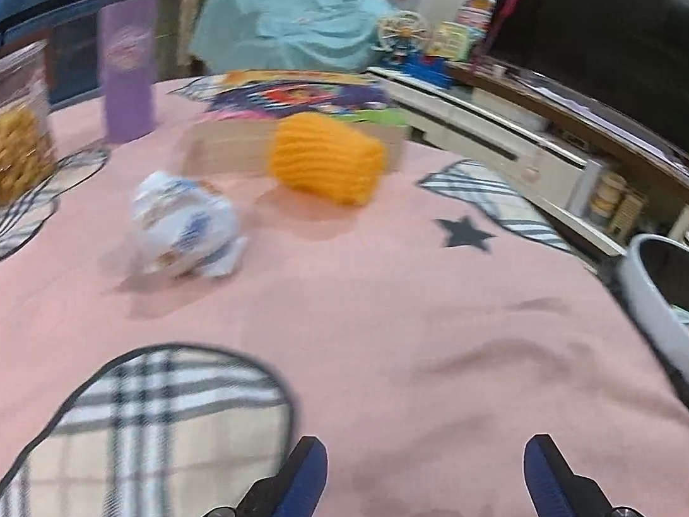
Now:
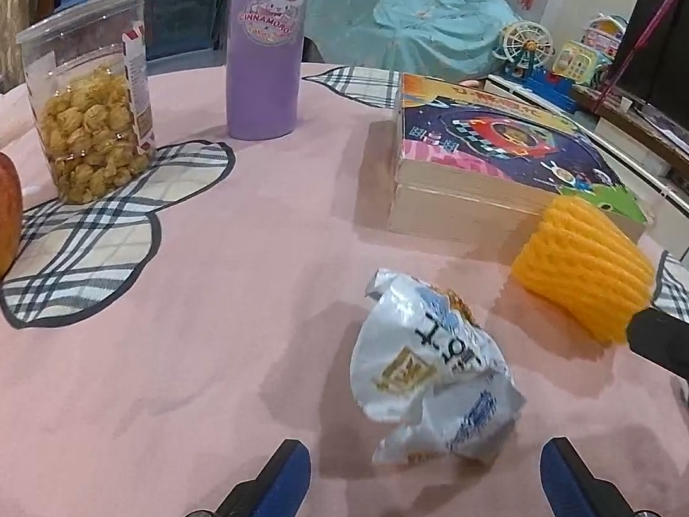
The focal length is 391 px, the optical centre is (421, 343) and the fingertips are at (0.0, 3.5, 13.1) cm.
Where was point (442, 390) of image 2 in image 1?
[169, 215]
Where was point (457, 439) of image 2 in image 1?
[181, 242]
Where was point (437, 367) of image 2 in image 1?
[168, 206]
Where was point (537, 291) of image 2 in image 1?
[294, 184]
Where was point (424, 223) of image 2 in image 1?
[221, 164]
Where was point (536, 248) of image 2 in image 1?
[275, 149]
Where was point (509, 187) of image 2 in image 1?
[275, 124]
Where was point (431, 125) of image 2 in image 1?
[233, 99]
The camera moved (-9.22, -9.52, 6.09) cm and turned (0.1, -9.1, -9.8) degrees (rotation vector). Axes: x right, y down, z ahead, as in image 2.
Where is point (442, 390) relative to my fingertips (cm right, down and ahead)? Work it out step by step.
In image 1: (169, 215)
Lens distortion: too large to triangulate
Depth by eye ~ 11.1 cm
Right of the camera = (x - centre x) * depth / focal length = (442 - 421) * 11.1 / 391 = 0.6 cm
Down from the camera = (y - centre y) * depth / focal length = (390 - 343) * 11.1 / 391 = 1.3 cm
Offset = (right, down, depth) - fingertips = (0.6, 1.3, 11.1) - (0.0, 3.5, 13.1) = (0.6, -2.2, -2.0) cm
If I closed now, would that point be between the fingertips? no
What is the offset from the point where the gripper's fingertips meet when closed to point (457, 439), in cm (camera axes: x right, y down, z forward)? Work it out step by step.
In image 1: (181, 242)
Lens distortion: too large to triangulate
Depth by eye ~ 11.7 cm
Right of the camera = (x - centre x) * depth / focal length = (457 - 421) * 11.7 / 391 = 1.1 cm
Down from the camera = (y - centre y) * depth / focal length = (439 - 343) * 11.7 / 391 = 2.9 cm
Offset = (right, down, depth) - fingertips = (1.1, 2.9, 11.7) - (0.0, 3.5, 13.1) = (1.1, -0.6, -1.4) cm
If I closed now, would that point be between the fingertips? yes
